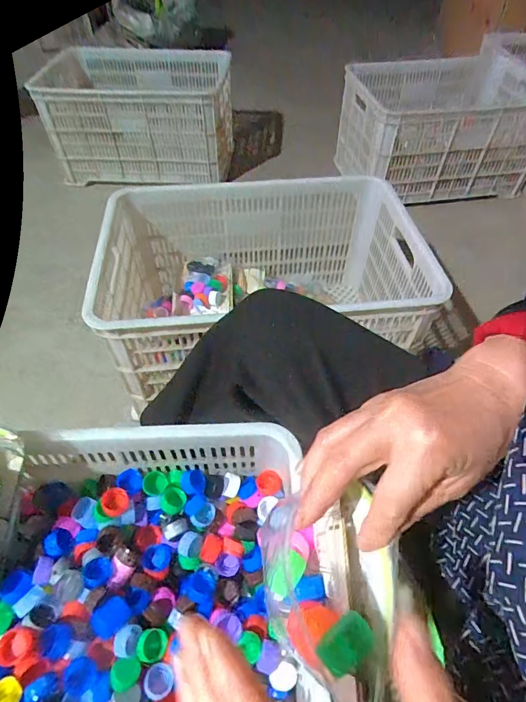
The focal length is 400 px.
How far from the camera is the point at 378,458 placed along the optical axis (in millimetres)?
234

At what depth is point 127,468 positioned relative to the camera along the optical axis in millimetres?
556

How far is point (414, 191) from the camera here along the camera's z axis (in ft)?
4.298

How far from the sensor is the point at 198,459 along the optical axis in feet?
1.827

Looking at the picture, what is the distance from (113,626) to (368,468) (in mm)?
415

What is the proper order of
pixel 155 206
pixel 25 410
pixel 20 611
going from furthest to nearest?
pixel 155 206, pixel 25 410, pixel 20 611

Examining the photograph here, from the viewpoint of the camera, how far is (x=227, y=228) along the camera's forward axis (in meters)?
0.951

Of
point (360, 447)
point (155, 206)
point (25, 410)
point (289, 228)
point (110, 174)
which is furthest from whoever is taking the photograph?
point (110, 174)

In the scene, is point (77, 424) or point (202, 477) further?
point (77, 424)

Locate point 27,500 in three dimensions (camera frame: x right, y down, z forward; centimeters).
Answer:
(-32.9, 20.8, 56.6)

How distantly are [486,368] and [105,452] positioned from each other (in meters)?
0.452

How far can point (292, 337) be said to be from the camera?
48.9 cm

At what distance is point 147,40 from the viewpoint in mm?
2034

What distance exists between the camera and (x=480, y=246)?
140.6 centimetres

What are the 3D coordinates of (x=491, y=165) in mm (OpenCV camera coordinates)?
(714, -579, 1263)

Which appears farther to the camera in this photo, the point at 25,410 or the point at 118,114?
the point at 118,114

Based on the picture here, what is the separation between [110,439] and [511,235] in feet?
4.688

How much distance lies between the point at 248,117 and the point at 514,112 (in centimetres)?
91.0

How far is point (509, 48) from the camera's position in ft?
5.127

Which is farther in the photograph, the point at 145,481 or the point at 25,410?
the point at 25,410

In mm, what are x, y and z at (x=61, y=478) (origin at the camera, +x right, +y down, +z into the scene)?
(-279, 176, 559)

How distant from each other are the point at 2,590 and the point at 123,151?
1.286 m

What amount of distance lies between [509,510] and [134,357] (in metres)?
0.604
